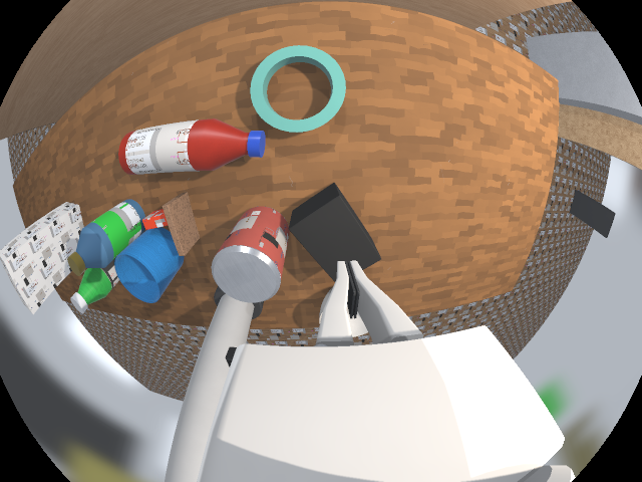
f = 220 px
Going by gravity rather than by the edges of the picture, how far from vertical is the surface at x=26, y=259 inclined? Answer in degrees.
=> 0
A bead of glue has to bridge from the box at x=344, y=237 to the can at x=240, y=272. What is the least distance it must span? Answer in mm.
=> 14
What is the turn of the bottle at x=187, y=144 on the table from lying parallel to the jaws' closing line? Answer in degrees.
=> 5
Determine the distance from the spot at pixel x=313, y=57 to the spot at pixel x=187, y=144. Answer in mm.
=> 161
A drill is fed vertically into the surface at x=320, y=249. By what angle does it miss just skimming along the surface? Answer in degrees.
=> 90
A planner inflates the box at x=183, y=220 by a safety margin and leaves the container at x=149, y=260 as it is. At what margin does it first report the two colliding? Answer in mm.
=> 35
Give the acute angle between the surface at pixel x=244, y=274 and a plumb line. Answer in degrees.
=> 90
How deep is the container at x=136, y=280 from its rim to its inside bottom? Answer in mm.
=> 83
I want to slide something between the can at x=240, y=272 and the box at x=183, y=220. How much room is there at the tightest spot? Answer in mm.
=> 70
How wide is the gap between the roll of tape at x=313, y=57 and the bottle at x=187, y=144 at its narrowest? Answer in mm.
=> 10
